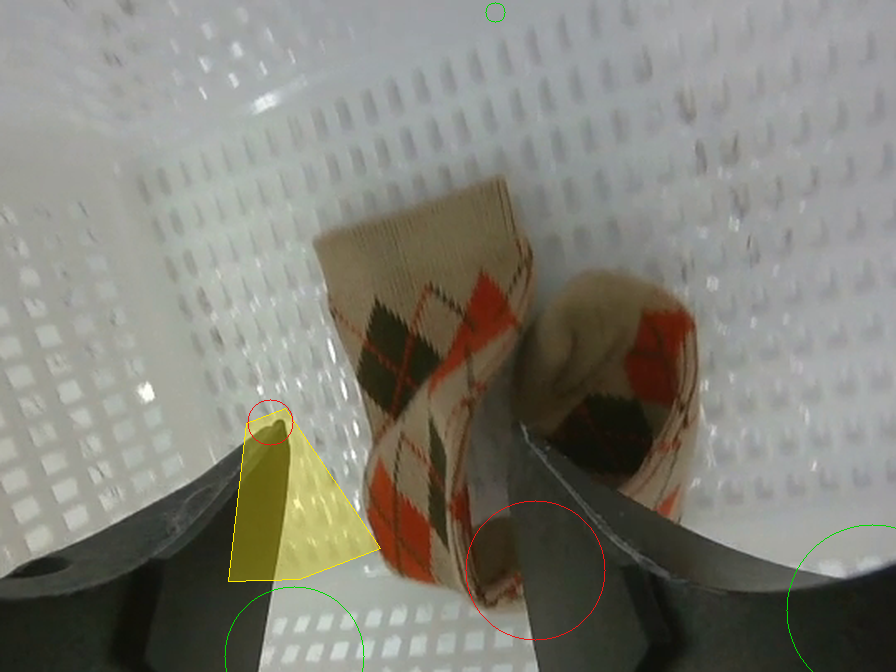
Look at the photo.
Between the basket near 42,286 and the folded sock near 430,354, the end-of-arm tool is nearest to the folded sock.
